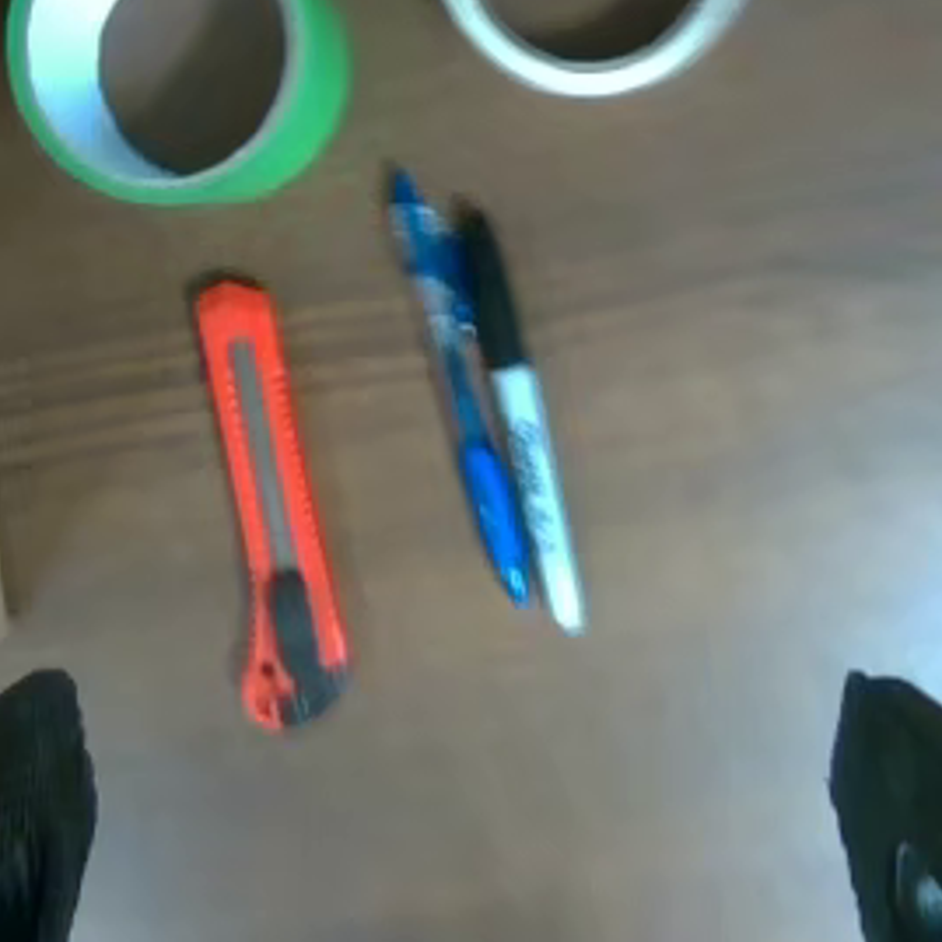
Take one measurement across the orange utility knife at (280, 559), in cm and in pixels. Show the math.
Real size ~ 14.7 cm
Edge pixels: (245, 282), (301, 720)
Size in pixels = sqrt((301 - 245)**2 + (720 - 282)**2) = 442 px
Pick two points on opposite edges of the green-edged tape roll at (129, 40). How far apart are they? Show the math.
Real size ~ 9.6 cm
Edge pixels: (8, 40), (344, 40)
Size in pixels = 344 - 8 = 336 px
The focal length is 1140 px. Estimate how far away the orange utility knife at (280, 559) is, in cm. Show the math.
Depth = focal length * real size / size in pixels = 1140 * 14.7 / 442 = 37.9 cm
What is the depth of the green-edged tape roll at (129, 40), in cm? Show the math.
Depth = focal length * real size / size in pixels = 1140 * 9.6 / 336 = 32.6 cm
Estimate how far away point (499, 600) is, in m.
0.378
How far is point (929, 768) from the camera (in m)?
0.077
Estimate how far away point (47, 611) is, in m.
0.389
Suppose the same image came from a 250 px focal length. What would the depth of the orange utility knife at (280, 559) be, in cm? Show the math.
Depth = focal length * real size / size in pixels = 250 * 14.7 / 442 = 8.3 cm
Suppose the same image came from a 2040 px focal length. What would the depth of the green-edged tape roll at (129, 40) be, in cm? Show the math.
Depth = focal length * real size / size in pixels = 2040 * 9.6 / 336 = 58.3 cm
